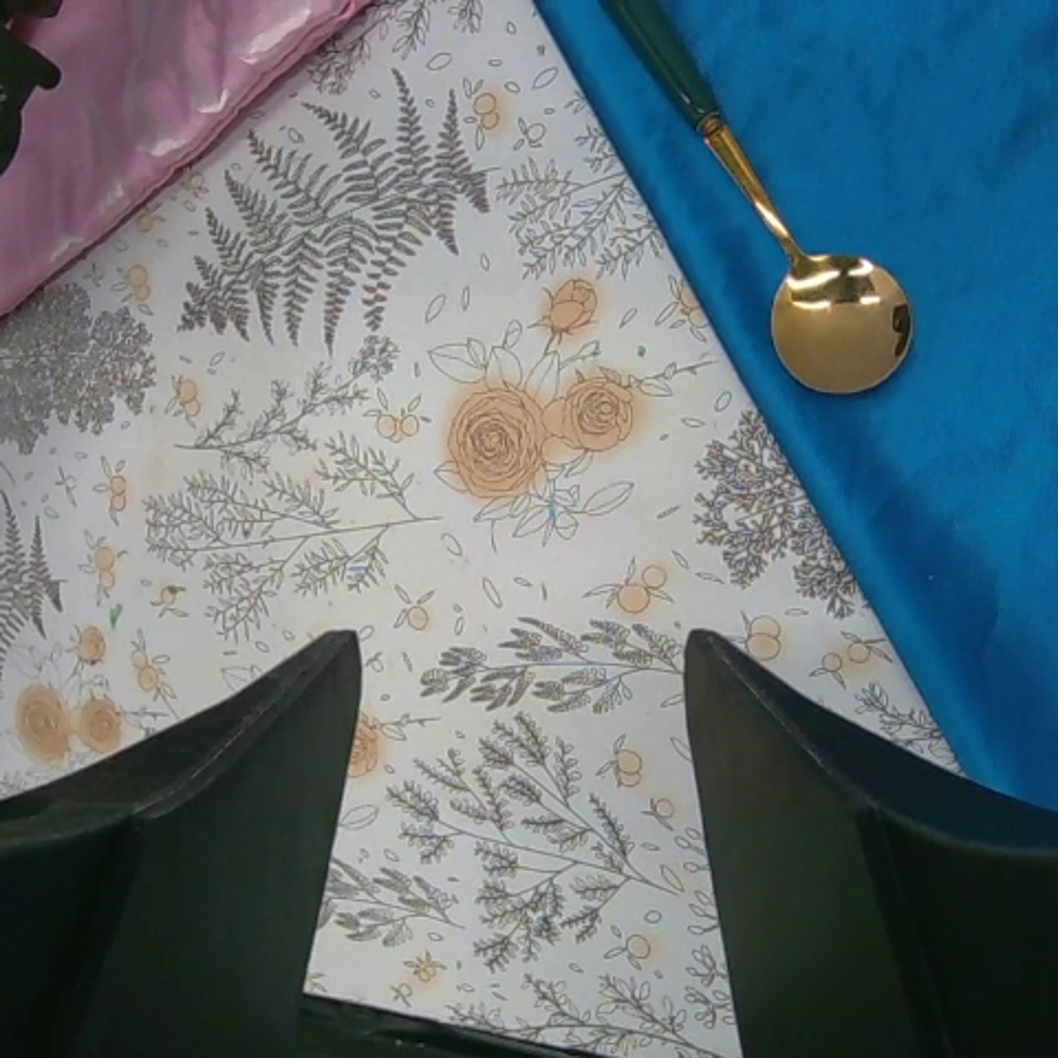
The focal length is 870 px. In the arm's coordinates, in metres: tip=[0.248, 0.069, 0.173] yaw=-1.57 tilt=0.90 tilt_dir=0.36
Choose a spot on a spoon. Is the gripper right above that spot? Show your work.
Spoon: pixel (834, 325)
Going straight down, the gripper lands at: (715, 575)
Gap right in the picture ≈ 0.039 m
Gap up in the picture ≈ 0.080 m
Picture right, in the arm's axes = (cos(yaw), sin(yaw)) = (cos(-1.57), sin(-1.57)) = (0.001, -1.000)
Picture up, in the arm's axes = (-sin(yaw), cos(yaw)) = (1.000, 0.001)
Move = gap right × picture right + gap up × picture up = 0.039 × (0.001, -1.000) + 0.080 × (1.000, 0.001) = (0.080, -0.039) m
New position = tip + move = (0.248, 0.069) + (0.080, -0.039) = (0.328, 0.030) m
Length of the move = √(0.080² + (-0.039)²) = 0.089 m
Lined up (within 0.02 m)? 0.089 ≥ 0.02, so no
